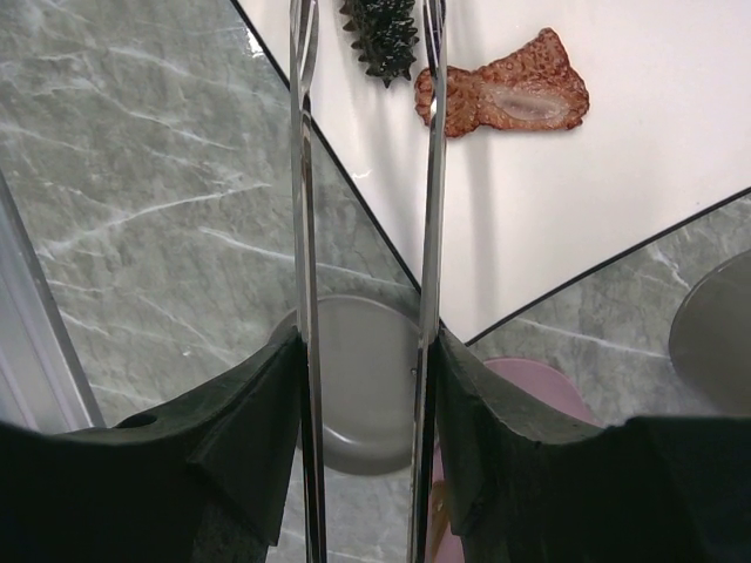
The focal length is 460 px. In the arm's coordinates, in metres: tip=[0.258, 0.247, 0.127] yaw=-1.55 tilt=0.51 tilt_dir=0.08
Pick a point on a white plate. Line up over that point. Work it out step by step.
White plate: pixel (587, 199)
Where the gripper would land: (382, 246)
Error right in the image ≈ 0.104 m
Error up in the image ≈ 0.024 m
Image right, in the arm's axes = (cos(yaw), sin(yaw)) = (cos(-1.55), sin(-1.55)) = (0.021, -1.000)
Image up, in the arm's axes = (-sin(yaw), cos(yaw)) = (1.000, 0.021)
Move = error right · image right + error up · image up = 0.104 · (0.021, -1.000) + 0.024 · (1.000, 0.021) = (0.026, -0.103) m
New position = tip + move = (0.258, 0.247) + (0.026, -0.103) = (0.284, 0.144) m
Distance to move = √(0.026² + (-0.103)²) = 0.106 m
Lined up already (within 0.02 m)? 0.106 ≥ 0.02, so no
